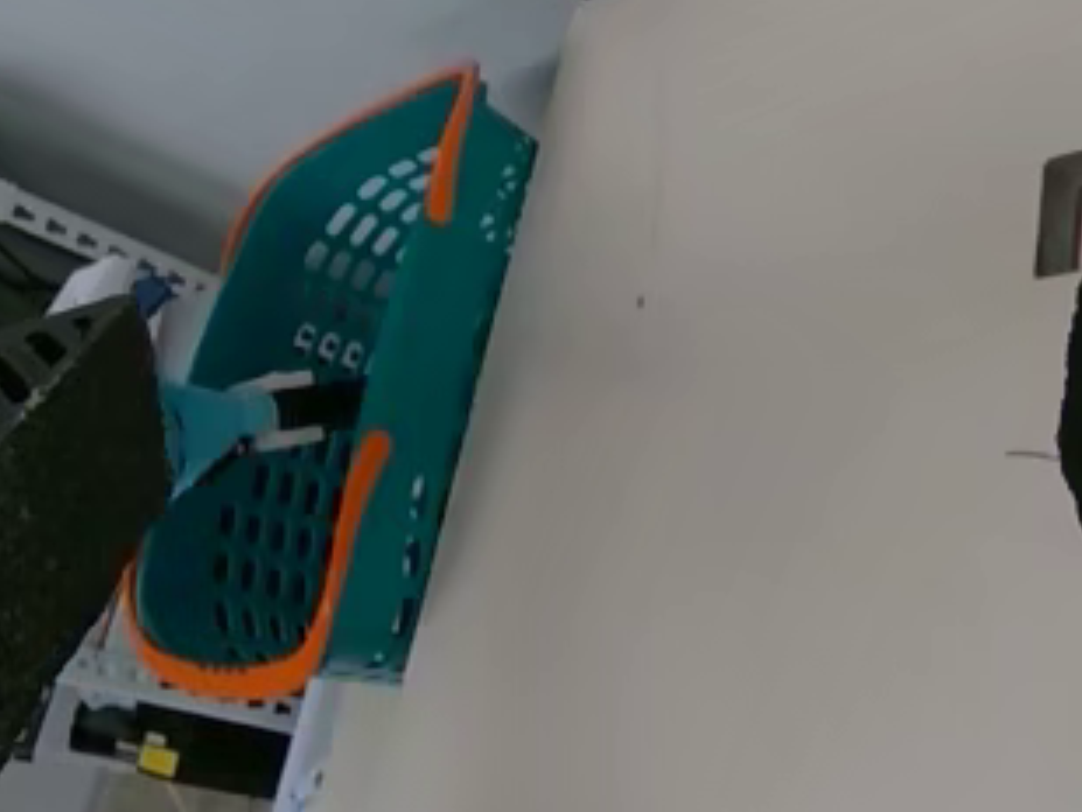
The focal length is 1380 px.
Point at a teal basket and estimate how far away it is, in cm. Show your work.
Position in the image: (288, 572)
Edge pixels: (249, 697), (400, 99)
Span in the image = √((400 - 249)² + (697 - 99)²) = 617 px
True span ≈ 38.2 cm
Distance = focal length · true span / span in the image = 1380 · 38.2 / 617 = 85.4 cm
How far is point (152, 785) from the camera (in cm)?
260.0
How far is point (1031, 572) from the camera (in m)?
0.471
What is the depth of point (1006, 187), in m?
0.542
